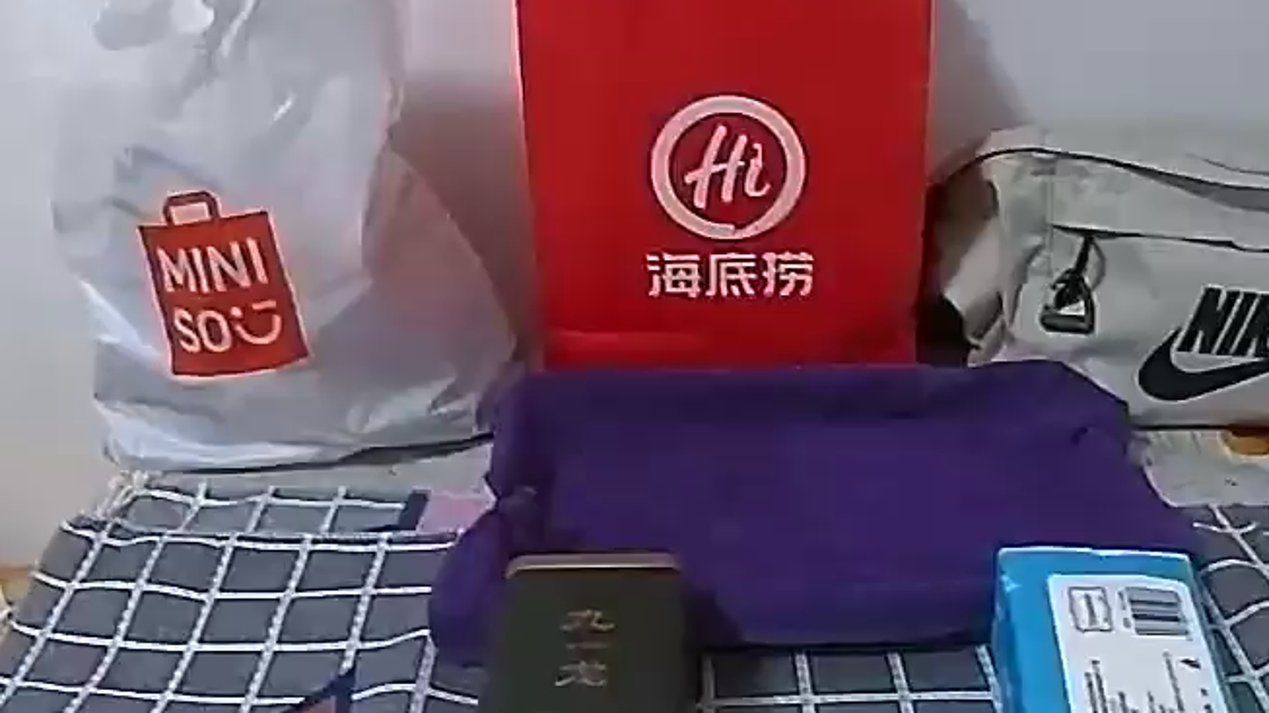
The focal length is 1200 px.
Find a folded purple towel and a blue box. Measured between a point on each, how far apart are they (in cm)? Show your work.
Folded purple towel: at (815, 502), depth: about 64.2 cm
Blue box: at (1135, 706), depth: about 43.2 cm
Difference in the image plane: about 13.6 cm
Depth difference = 64.2 - 43.2 = 21.0 cm
Total distance = sqrt(difference in the image plane^2 + depth difference^2) = sqrt(13.6^2 + 21.0^2) = 25.0 cm
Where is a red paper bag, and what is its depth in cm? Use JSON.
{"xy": [727, 142], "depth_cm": 64.1}
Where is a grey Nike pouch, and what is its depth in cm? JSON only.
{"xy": [1203, 278], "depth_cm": 67.9}
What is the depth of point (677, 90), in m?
0.624
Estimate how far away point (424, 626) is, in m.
0.545
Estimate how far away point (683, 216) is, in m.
0.665
